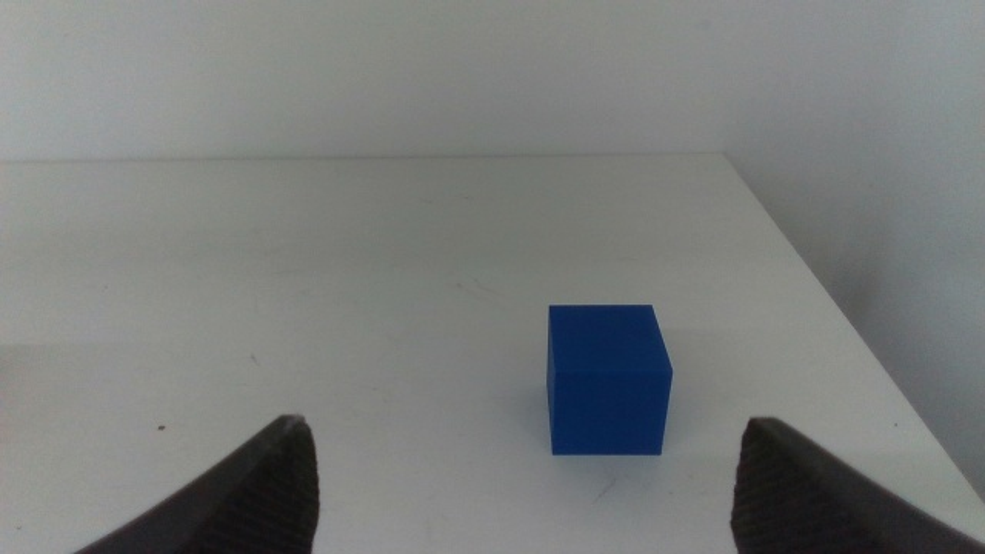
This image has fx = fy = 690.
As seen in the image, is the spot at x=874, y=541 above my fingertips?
no
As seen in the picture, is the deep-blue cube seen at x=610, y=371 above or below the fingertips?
above
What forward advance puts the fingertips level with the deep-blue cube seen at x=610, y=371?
about 16.3 centimetres
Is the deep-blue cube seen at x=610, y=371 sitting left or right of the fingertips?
right
